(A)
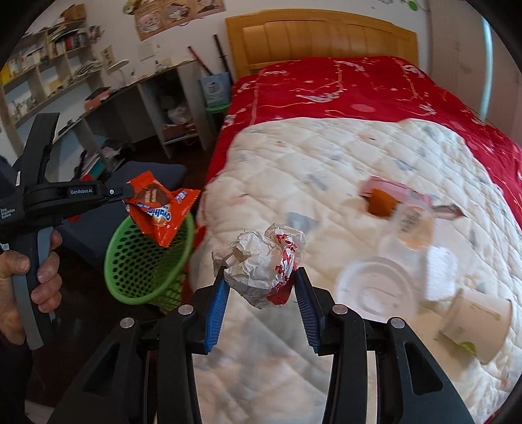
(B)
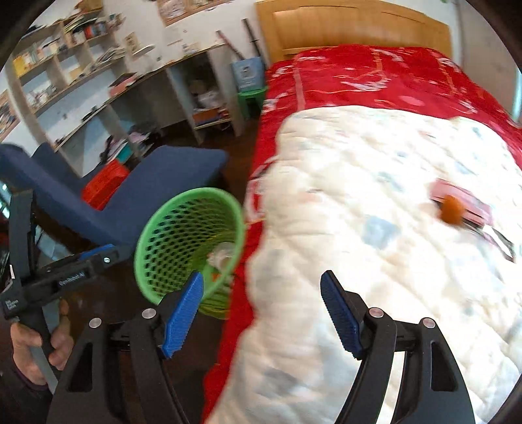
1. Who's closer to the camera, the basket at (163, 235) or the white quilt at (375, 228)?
The white quilt is closest.
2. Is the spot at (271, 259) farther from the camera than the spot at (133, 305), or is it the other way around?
The spot at (133, 305), by depth.
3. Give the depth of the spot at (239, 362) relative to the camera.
18.0 cm.
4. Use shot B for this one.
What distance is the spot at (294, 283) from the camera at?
The camera is 19.0 cm from the spot at (294, 283).
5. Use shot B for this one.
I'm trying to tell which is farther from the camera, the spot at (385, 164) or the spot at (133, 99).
The spot at (133, 99) is more distant.
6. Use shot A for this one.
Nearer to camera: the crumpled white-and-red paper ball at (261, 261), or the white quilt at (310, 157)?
the crumpled white-and-red paper ball
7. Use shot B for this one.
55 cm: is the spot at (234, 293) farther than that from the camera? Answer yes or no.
no
